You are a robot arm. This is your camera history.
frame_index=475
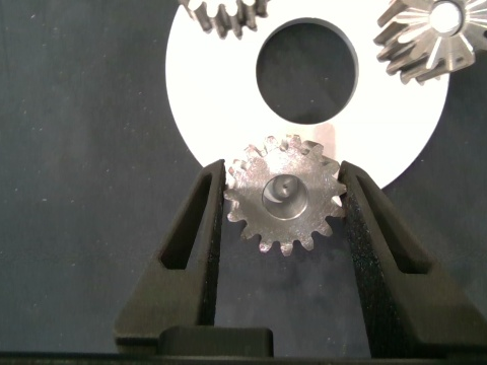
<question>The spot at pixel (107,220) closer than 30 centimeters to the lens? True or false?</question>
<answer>true</answer>
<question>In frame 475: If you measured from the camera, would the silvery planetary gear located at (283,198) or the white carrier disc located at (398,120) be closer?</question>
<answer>The silvery planetary gear.</answer>
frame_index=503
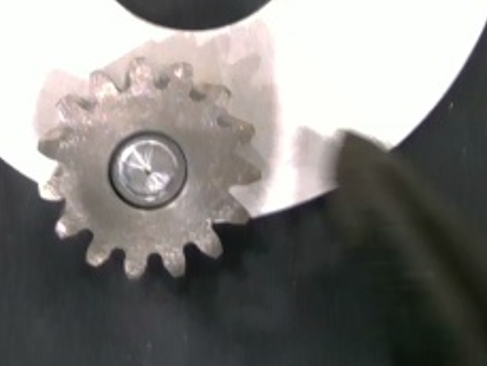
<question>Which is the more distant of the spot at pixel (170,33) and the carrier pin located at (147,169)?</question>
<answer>The spot at pixel (170,33) lies farther out.</answer>
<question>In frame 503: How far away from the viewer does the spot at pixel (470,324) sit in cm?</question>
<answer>It's about 9.2 centimeters away.</answer>
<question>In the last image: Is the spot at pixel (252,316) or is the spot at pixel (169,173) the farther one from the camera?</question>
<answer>I think the spot at pixel (252,316).</answer>
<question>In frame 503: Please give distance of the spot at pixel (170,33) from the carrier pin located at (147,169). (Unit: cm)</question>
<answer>Just about 4.3 centimeters.</answer>
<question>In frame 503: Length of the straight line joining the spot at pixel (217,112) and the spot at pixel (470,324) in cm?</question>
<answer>Around 5.5 centimeters, point to point.</answer>
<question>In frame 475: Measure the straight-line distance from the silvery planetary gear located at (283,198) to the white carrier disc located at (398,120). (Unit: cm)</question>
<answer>Roughly 8.8 centimeters.</answer>
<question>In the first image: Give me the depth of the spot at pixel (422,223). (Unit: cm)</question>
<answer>The depth is 17.5 centimeters.</answer>
